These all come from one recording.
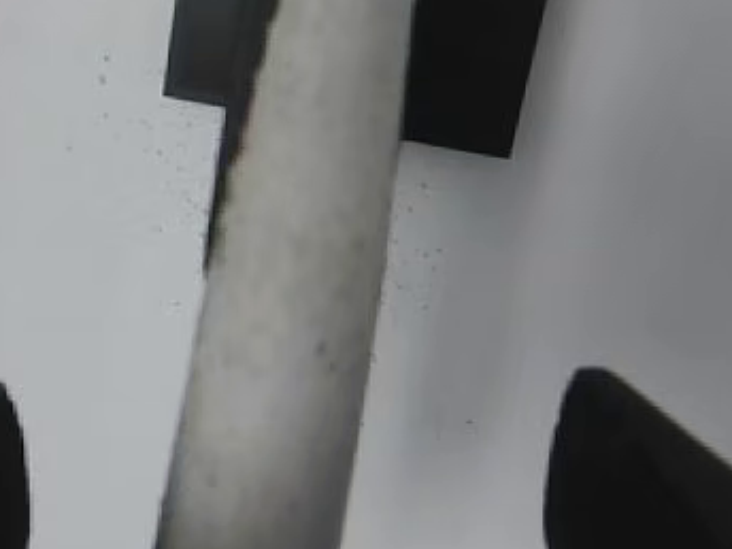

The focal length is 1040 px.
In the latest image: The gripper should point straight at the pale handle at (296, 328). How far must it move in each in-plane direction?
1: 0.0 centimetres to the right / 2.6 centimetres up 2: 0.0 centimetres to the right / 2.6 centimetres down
1
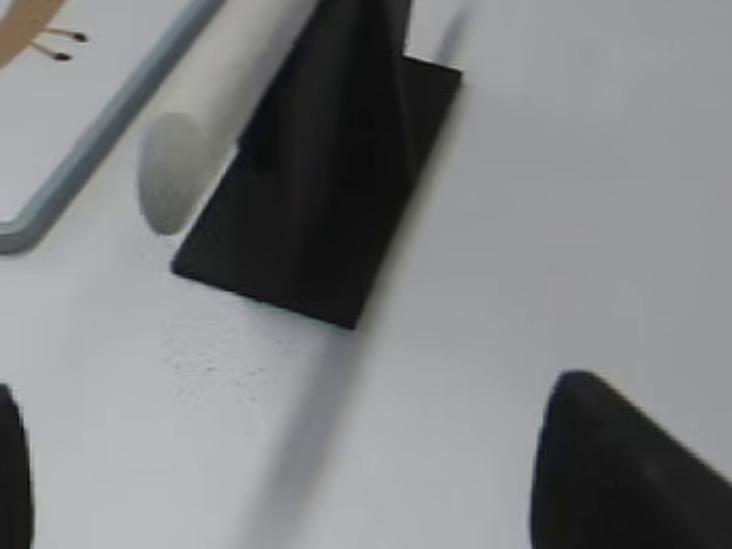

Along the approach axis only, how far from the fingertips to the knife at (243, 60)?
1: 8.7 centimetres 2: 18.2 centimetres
2
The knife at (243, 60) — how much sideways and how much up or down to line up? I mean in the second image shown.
0.9 centimetres to the left / 0.1 centimetres up
